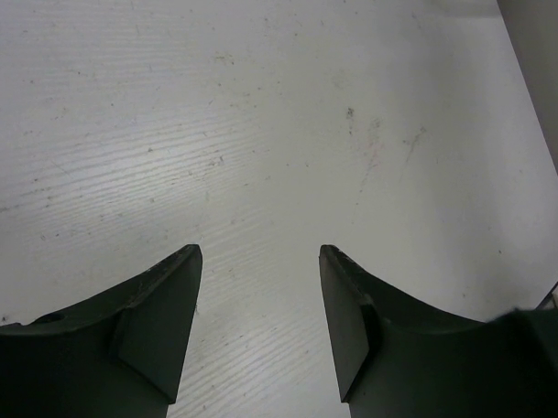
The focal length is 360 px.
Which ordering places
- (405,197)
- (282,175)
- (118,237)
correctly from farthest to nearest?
(405,197) > (282,175) > (118,237)

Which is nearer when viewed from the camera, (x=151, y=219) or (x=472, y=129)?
(x=151, y=219)

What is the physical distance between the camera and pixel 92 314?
3.05 inches

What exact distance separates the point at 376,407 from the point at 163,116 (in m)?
0.188

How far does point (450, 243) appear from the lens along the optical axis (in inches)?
13.71

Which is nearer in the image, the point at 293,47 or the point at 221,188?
the point at 221,188

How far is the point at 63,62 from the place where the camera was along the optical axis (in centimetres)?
18.4

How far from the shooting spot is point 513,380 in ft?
0.122

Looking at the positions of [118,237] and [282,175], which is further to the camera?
[282,175]

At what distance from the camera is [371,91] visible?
32.2 cm

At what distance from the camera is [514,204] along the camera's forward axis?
43.8cm

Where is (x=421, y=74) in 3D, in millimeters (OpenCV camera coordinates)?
(148, -139, 373)

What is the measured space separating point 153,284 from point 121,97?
0.463 ft

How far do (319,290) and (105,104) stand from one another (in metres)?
0.178

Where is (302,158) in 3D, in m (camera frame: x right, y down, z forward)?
(0.017, -0.037, 0.264)

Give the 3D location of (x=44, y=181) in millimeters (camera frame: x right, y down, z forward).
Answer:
(-114, -13, 170)

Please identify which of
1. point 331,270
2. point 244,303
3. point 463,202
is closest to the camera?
point 331,270

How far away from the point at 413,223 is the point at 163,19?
255 millimetres

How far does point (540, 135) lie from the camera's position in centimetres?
51.8

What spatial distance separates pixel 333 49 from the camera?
30.3 cm

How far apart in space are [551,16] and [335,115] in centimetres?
45.7

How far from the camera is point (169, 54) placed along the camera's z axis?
0.719 feet

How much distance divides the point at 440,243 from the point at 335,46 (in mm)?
204
